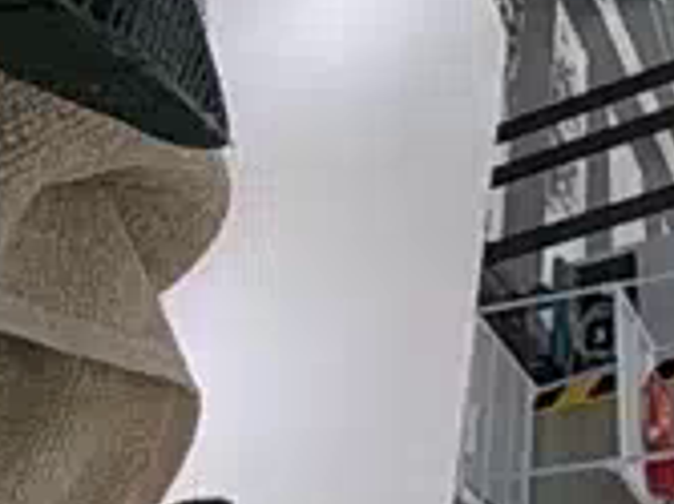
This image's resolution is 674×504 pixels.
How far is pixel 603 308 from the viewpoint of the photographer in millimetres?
2668

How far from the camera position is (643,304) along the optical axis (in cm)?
245.0

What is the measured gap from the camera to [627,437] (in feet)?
6.20

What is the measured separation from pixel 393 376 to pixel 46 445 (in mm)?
272

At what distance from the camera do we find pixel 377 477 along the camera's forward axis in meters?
0.46

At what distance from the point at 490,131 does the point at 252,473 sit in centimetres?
43.8

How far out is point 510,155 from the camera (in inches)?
125.94

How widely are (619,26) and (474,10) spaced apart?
18.045 feet

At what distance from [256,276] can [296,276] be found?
0.03 meters

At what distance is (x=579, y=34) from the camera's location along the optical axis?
4.71m

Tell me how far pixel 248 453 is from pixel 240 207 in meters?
0.12

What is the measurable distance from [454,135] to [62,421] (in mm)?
471

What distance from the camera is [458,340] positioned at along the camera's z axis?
57.9cm

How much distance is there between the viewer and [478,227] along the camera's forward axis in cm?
66.3

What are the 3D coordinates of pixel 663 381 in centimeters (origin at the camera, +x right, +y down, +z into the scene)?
(90.3, 35.8, 230.9)

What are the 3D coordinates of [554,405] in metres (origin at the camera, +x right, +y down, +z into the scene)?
(0.635, 0.451, 2.502)

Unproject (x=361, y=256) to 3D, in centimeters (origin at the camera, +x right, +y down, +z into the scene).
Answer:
(1.6, 0.3, 51.5)

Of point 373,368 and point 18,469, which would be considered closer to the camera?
point 18,469

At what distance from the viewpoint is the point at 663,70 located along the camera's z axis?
205.3cm
